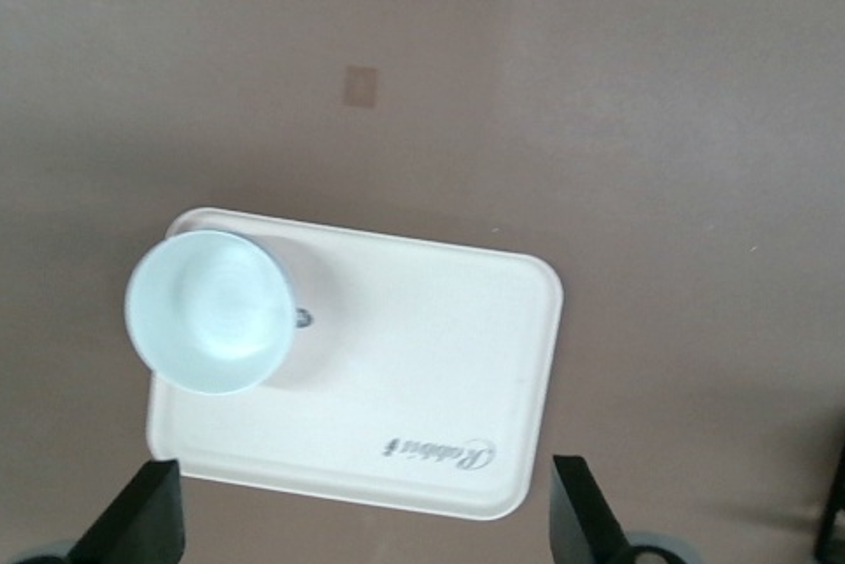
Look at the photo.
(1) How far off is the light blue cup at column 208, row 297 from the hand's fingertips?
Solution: The gap is 383 mm.
